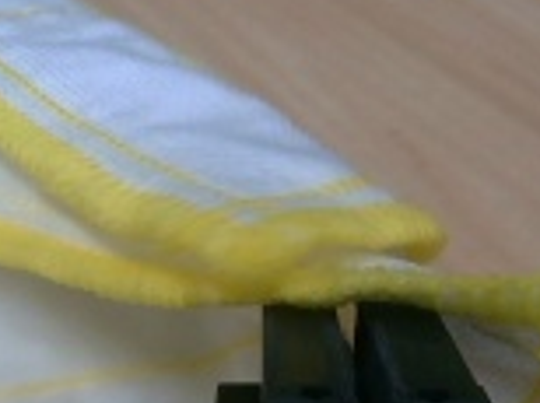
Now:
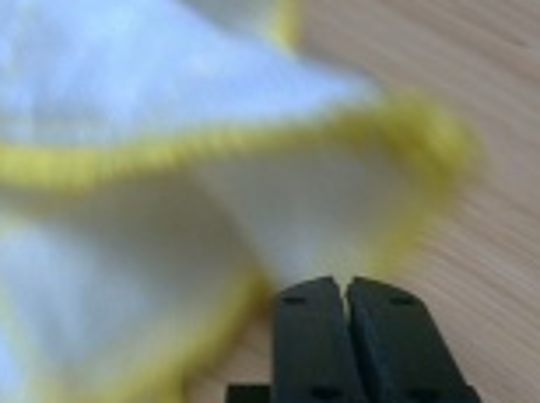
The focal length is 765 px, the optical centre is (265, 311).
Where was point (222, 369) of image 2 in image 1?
out of view
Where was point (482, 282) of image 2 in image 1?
hidden
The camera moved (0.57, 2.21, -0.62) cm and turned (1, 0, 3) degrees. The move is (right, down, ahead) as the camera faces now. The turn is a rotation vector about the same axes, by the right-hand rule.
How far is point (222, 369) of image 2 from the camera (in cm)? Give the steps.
In image 1: out of view, so can't triangulate
Depth ≈ 16.7 cm
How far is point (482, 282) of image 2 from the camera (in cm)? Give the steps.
In image 1: hidden, so can't triangulate
Depth ≈ 18.6 cm
